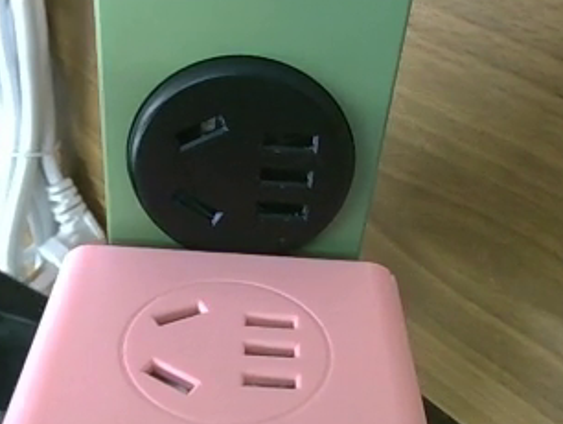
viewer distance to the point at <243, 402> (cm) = 9.7
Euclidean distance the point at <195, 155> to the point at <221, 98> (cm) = 1.1
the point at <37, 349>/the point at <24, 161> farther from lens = point at <24, 161>
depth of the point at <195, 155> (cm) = 11.4
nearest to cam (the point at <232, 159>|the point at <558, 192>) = point at <232, 159>
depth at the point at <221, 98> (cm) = 10.8
